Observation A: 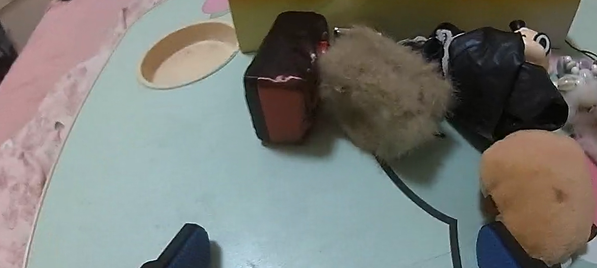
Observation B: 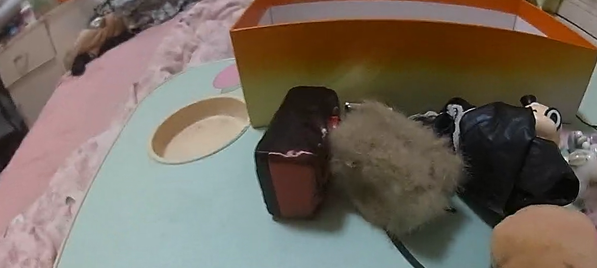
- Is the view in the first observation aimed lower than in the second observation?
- Yes
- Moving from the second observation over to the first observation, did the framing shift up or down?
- Down
